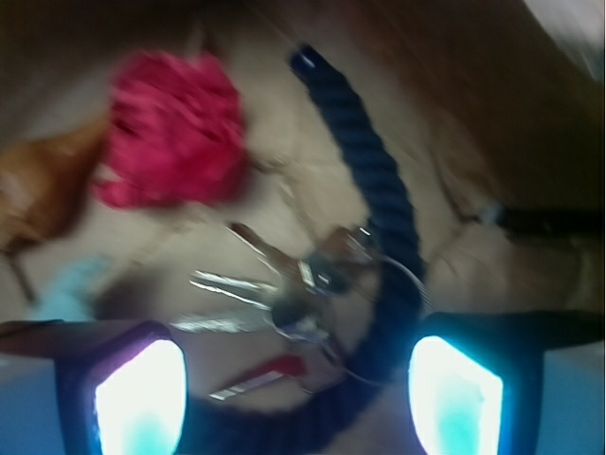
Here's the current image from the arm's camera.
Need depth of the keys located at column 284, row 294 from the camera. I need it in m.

0.131 meters.

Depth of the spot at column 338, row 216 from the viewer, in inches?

5.4 inches.

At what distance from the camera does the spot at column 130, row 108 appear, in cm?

9.9 centimeters.

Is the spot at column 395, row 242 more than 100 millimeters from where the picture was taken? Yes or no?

Yes.

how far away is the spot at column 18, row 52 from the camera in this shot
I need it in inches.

4.3 inches.

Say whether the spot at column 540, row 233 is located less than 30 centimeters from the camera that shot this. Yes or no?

Yes.

